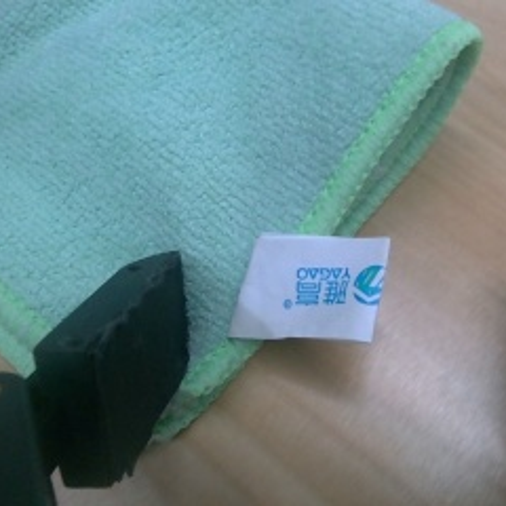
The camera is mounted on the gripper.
approx. length of the small white tag ... 3 centimeters
the small white tag_width ... 2 centimeters
depth of the small white tag ... 8 centimeters
